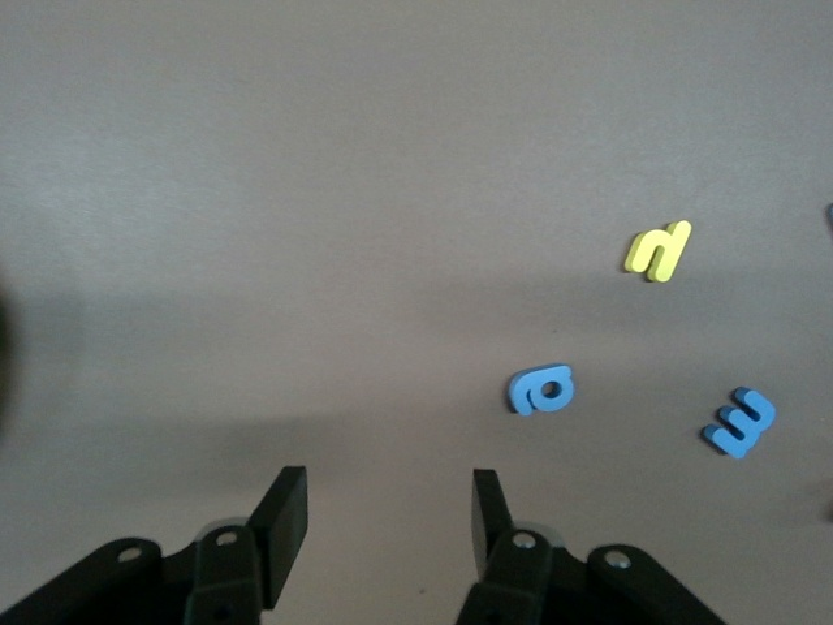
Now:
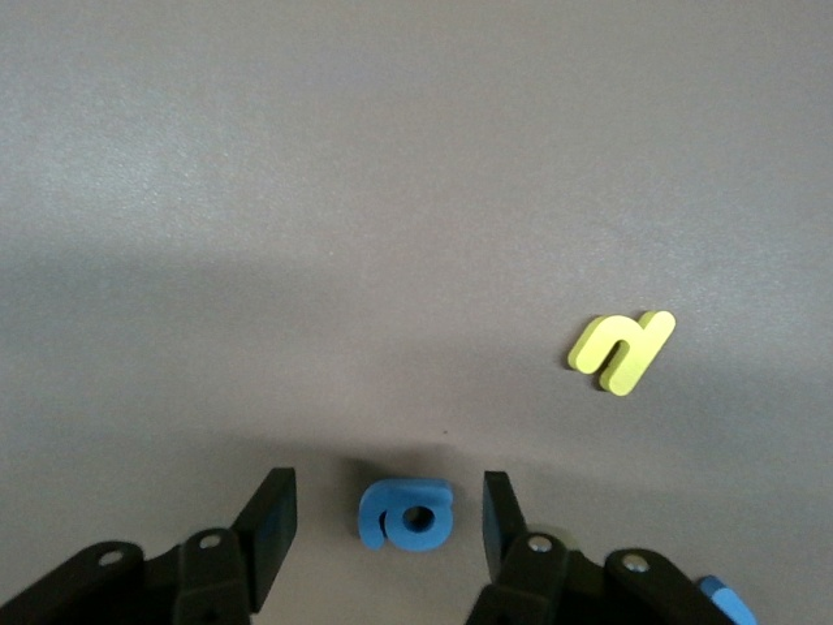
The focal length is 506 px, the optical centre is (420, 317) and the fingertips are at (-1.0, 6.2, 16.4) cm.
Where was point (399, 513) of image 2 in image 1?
[538, 388]
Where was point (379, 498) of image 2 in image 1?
[523, 381]
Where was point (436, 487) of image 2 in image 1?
[559, 367]
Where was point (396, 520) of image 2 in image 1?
[537, 393]
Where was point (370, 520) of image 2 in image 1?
[521, 397]
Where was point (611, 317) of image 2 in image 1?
[648, 232]
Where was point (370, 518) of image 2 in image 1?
[520, 396]
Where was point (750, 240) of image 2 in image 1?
[729, 161]
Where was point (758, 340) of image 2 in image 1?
[745, 226]
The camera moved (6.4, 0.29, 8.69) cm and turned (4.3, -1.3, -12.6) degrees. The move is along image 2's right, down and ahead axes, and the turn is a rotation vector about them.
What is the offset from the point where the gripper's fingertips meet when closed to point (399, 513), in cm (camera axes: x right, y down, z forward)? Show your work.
Same point in image 1: (538, 388)
Lens distortion: small
With the camera's turn undone = (538, 388) rotated by (-4.3, 1.3, 12.6) degrees = (529, 453)
Disparity in x = 529 − 399 = 130 px
Pixels from centre = 529 − 420 = 109 px
Depth = (focal length × move right − pixels from centre × move ahead) / disparity = (506 × 6.4 − 109 × 8.69) / 130 = (3238.4 − 947.21) / 130 = 2291.19 / 130 = 17.6 cm
Right of the camera = (x − centre x) × depth / focal length = (399 − 420) × 17.6 / 506 = -0.7 cm
Down from the camera = (y − centre y) × depth / focal length = (513 − 317) × 17.6 / 506 = 6.8 cm
From the fingertips = (right, down, depth) − fingertips = (-0.7, 6.8, 17.6) − (-1.0, 6.2, 16.4) = (0.3, 0.6, 1.2) cm
Would closing now pinch that exact spot? maybe
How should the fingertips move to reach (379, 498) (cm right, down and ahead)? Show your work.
Same point in image 1: (523, 381)
Lens distortion: small
With the camera's turn undone = (523, 381) rotated by (-4.3, 1.3, 12.6) degrees = (515, 443)
Disparity in x = 515 − 379 = 136 px
Pixels from centre = 515 − 420 = 95 px
Depth = (focal length × move right − pixels from centre × move ahead) / disparity = (506 × 6.4 − 95 × 8.69) / 136 = (3238.4 − 825.55) / 136 = 2412.85 / 136 = 17.7 cm
Right of the camera = (x − centre x) × depth / focal length = (379 − 420) × 17.7 / 506 = -1.4 cm
Down from the camera = (y − centre y) × depth / focal length = (498 − 317) × 17.7 / 506 = 6.3 cm
From the fingertips = (right, down, depth) − fingertips = (-1.4, 6.3, 17.7) − (-1.0, 6.2, 16.4) = (-0.4, 0.1, 1.3) cm
Would closing now pinch that exact spot? maybe
